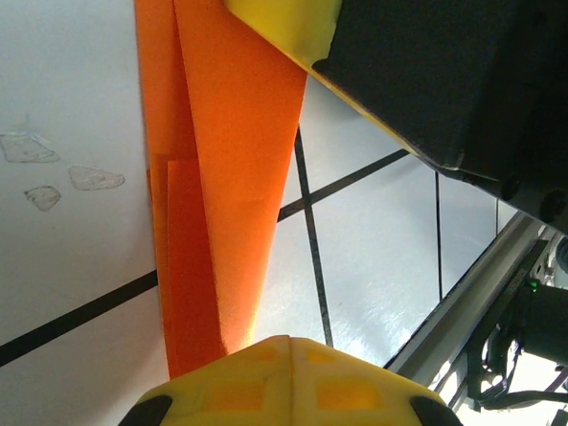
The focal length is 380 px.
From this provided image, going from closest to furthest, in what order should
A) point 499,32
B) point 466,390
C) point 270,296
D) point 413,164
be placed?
point 499,32
point 270,296
point 413,164
point 466,390

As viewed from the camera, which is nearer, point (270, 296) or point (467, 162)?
point (467, 162)

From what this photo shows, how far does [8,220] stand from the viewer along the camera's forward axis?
7.0 cm

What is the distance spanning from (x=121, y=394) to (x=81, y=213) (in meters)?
0.045

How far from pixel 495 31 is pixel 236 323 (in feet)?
0.296

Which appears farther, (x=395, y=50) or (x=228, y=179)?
(x=228, y=179)

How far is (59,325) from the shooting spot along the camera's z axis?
0.079m

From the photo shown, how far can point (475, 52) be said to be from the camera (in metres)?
0.070

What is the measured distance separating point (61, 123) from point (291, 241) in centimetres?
7.5

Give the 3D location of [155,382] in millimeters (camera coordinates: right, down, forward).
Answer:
(-33, 44, 96)

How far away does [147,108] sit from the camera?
8.6 cm

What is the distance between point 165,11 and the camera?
0.281 ft

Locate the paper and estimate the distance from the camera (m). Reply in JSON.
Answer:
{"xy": [231, 159], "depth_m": 0.098}

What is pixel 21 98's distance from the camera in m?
0.069

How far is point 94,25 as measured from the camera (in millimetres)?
77

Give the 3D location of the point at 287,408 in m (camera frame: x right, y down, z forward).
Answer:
(0.001, 0.032, 0.062)

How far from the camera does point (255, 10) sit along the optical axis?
85mm

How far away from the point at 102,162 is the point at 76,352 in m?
0.042
